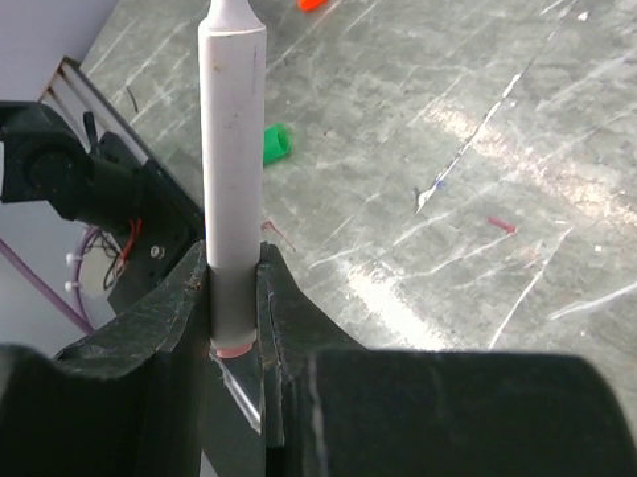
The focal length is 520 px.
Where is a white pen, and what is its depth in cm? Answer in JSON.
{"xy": [233, 36], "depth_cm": 9.6}
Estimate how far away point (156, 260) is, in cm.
46.3
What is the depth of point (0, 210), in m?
0.709
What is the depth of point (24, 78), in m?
0.689
